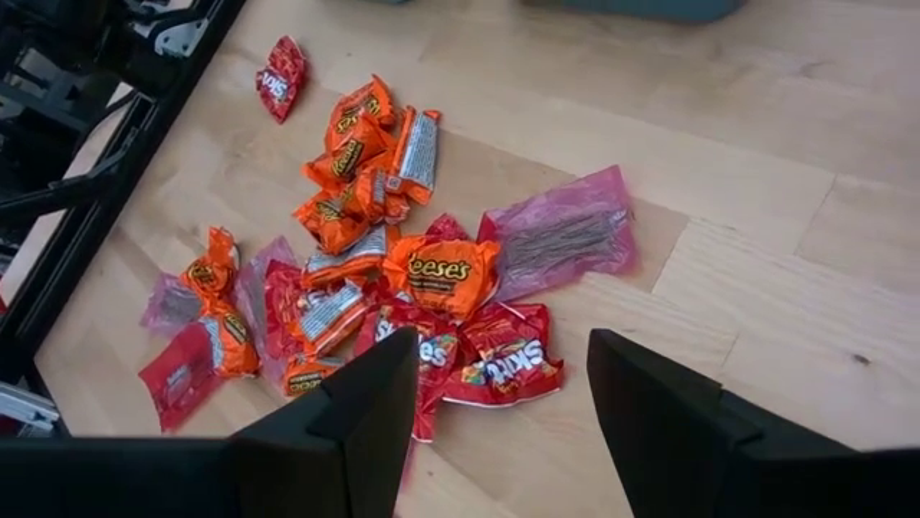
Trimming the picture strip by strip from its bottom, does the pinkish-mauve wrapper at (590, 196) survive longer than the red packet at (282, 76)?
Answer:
No
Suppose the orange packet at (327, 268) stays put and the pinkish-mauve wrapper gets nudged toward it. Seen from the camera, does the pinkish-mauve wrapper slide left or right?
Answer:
Left
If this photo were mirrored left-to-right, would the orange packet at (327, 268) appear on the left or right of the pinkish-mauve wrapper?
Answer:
Right
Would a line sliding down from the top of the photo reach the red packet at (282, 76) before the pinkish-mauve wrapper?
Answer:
Yes
